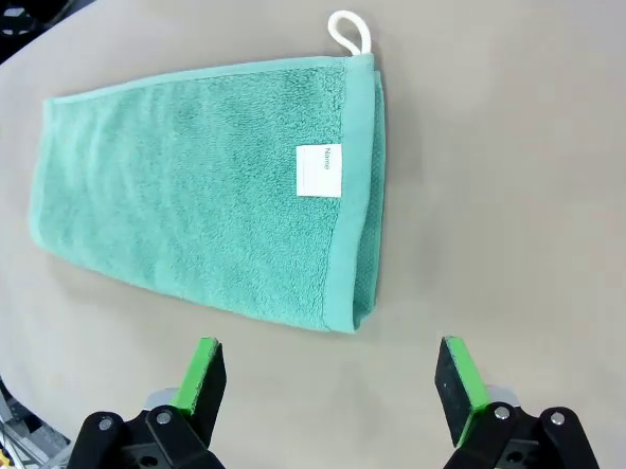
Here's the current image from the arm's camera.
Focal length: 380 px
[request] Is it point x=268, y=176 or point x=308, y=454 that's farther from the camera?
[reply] point x=308, y=454
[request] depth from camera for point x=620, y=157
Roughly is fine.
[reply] 168mm
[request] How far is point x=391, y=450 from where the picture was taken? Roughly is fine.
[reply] 264mm
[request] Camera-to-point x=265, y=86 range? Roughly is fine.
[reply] 236mm
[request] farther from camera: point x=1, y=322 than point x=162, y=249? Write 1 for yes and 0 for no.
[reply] 1
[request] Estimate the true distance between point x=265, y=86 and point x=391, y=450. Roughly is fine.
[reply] 283mm
